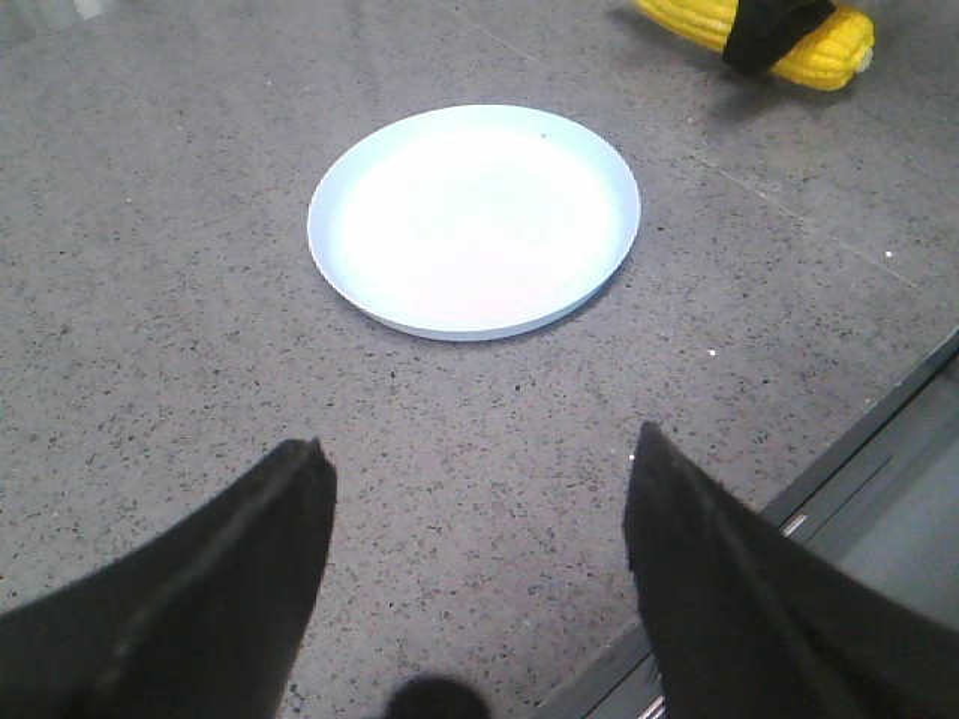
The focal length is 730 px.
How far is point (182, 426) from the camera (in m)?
0.351
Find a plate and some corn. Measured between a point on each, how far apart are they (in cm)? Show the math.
Plate: at (474, 220), depth ≈ 41.9 cm
Corn: at (824, 60), depth ≈ 44.4 cm
Difference in the image plane ≈ 23.2 cm
Depth difference = 44.4 - 41.9 = 2.5 cm
Distance = √(difference in the image plane² + depth difference²) = √(23.2² + 2.5²) = 23.3 cm
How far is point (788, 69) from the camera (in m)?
0.463
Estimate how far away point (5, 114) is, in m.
0.537
